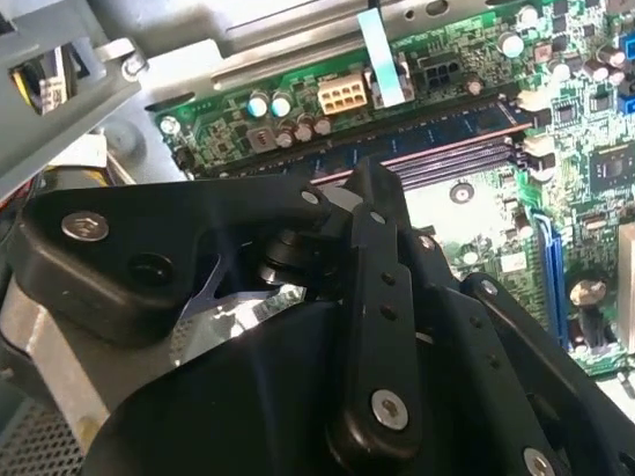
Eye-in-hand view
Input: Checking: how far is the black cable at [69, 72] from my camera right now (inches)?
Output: 7.3 inches
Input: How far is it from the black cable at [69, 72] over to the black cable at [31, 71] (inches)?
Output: 0.8 inches
